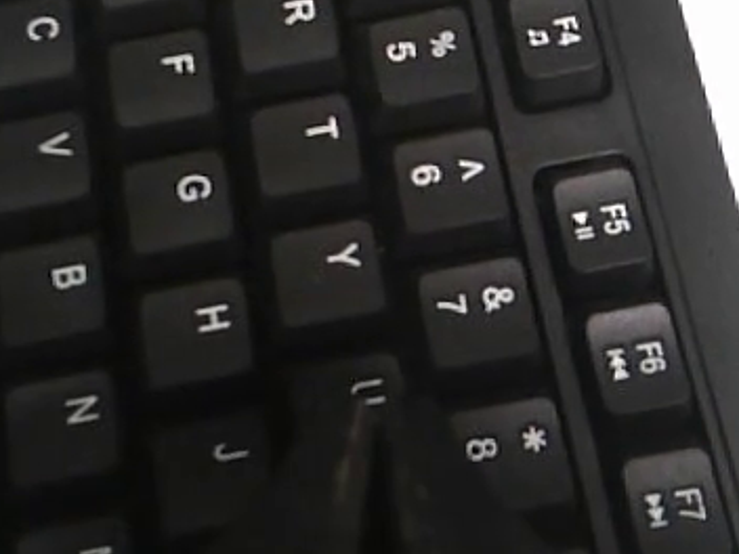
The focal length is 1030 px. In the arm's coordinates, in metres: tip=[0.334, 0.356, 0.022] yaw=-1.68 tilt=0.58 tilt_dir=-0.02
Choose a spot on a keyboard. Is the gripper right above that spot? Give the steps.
Keyboard: at (236, 99)
Where the gripper would land: (379, 521)
Offset right in the image ≈ -0.022 m
Offset up in the image ≈ 0.059 m
Image right, in the arm's axes = (cos(yaw), sin(yaw)) = (cos(-1.68), sin(-1.68)) = (-0.109, -0.994)
Image up, in the arm's axes = (-sin(yaw), cos(yaw)) = (0.994, -0.109)
Move = offset right · image right + offset up · image up = -0.022 · (-0.109, -0.994) + 0.059 · (0.994, -0.109) = (0.061, 0.015) m
New position = tip + move = (0.334, 0.356) + (0.061, 0.015) = (0.395, 0.371) m
Distance to move = √(0.061² + 0.015²) = 0.063 m
Lined up (within 0.02 m)? 0.063 ≥ 0.02, so no
